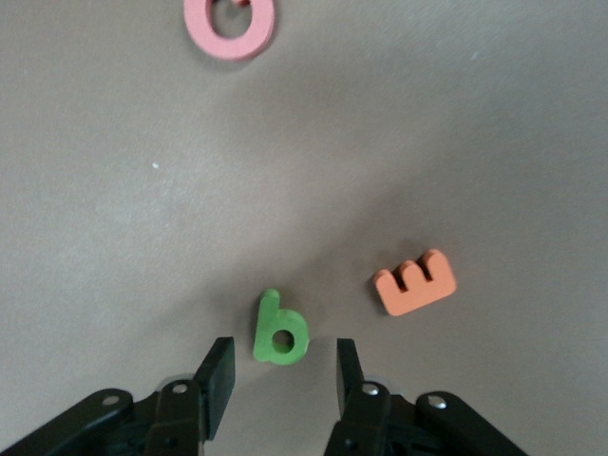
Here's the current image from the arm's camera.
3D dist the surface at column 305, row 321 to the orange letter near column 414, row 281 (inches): 2.1
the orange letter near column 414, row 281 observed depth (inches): 6.3
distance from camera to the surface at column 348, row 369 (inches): 5.2
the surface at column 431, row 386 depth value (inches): 7.1
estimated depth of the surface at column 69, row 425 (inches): 3.8
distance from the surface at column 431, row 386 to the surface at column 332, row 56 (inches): 6.2
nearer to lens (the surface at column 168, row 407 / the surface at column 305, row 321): surface at column 168, row 407
